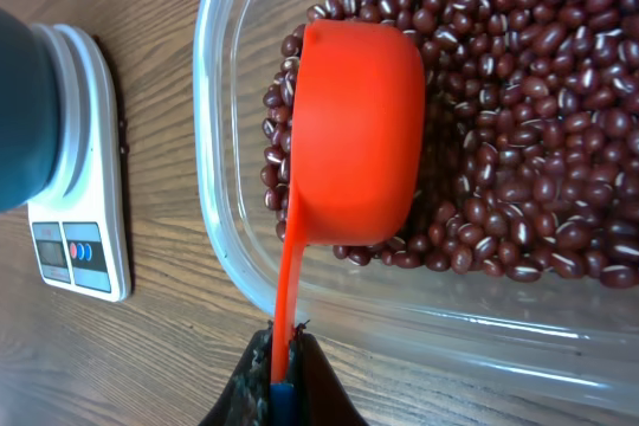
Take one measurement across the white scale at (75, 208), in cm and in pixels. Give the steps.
Actual size ≈ 21.2 cm
Opposite edges: (61, 25), (83, 294)
Size in the image = √((83 - 61)² + (294 - 25)²) = 270 px
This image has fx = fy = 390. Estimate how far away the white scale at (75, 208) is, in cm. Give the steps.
Depth = focal length · actual size / size in the image = 390 · 21.2 / 270 = 30.6 cm
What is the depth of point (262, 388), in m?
0.065
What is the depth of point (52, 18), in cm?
36.8
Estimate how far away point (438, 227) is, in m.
0.113
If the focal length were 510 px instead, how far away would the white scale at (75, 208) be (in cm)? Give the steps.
Depth = focal length · actual size / size in the image = 510 · 21.2 / 270 = 40.0 cm
